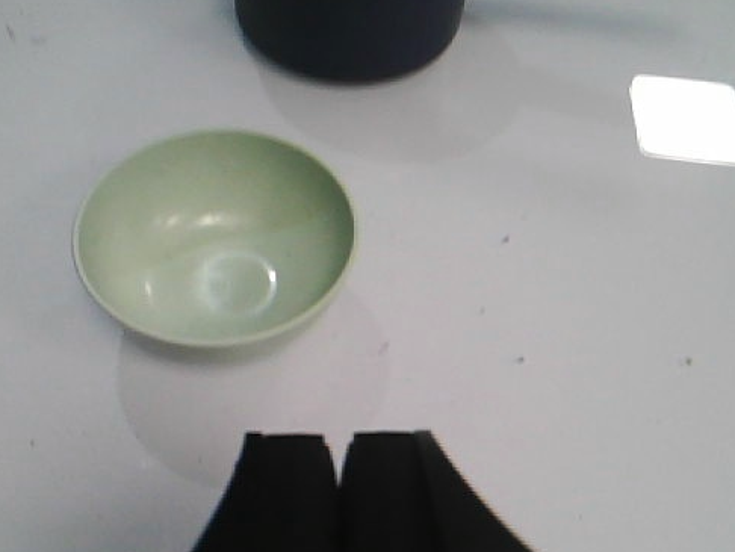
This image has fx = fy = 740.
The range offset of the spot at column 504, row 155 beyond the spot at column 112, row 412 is 0.123m.
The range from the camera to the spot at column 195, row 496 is 0.335m.
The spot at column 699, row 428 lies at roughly 0.380m from the camera.
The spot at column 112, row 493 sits 0.332m from the camera.
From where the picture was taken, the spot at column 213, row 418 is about 0.358m away.
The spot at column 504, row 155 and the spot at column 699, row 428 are 0.197m apart.
